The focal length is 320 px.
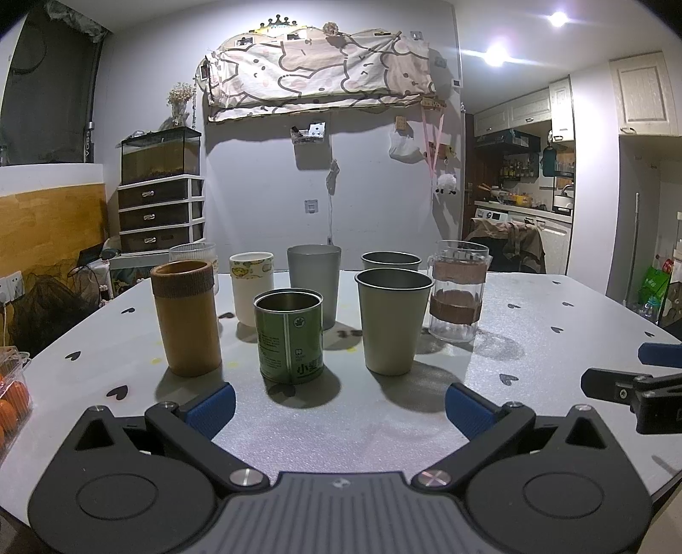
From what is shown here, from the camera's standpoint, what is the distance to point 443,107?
1.11 metres

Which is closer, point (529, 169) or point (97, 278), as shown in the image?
point (97, 278)

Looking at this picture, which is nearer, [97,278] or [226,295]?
[226,295]

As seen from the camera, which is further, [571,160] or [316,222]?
[571,160]

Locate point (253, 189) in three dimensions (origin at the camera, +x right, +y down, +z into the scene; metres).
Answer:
(-0.365, -0.515, 1.252)

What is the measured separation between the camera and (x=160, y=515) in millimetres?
44

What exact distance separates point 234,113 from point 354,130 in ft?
1.68

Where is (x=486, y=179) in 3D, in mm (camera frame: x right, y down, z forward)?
(1734, -1543, 3224)

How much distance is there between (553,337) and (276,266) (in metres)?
1.16

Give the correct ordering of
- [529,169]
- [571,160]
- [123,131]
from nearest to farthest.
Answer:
1. [123,131]
2. [571,160]
3. [529,169]

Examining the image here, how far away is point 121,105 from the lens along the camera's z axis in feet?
3.32

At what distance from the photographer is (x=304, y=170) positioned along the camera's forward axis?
48.58 inches

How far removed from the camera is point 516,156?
9.318 feet

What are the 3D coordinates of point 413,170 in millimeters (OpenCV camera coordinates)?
(317, -601, 1246)

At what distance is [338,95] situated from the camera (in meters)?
1.08

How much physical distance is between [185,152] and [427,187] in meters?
1.02

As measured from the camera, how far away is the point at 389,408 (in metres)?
0.29

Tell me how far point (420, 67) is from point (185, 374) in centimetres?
139.9

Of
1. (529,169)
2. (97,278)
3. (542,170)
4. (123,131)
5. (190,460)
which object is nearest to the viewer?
(190,460)

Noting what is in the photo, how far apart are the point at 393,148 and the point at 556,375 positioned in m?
1.17

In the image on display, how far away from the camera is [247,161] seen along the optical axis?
1.20m

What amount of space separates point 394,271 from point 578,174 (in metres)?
2.14

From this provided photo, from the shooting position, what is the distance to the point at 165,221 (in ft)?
3.46
